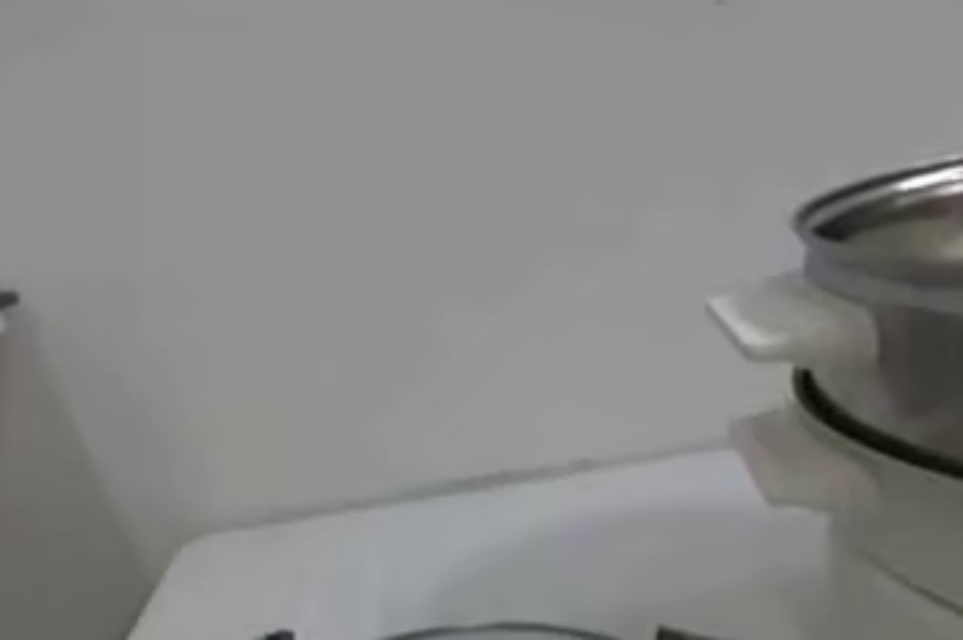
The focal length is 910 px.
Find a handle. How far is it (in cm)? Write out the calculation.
Pixel: (782, 318)
Edge pixels: (716, 321), (873, 321)
Size in pixels = 873 - 716 = 157 px
Real size ≈ 6.0 cm
Distance from the camera = focal length * real size / size in pixels = 910 * 6.0 / 157 = 34.8 cm
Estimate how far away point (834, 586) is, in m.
0.404
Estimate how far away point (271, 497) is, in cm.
75.3
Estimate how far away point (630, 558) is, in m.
0.590
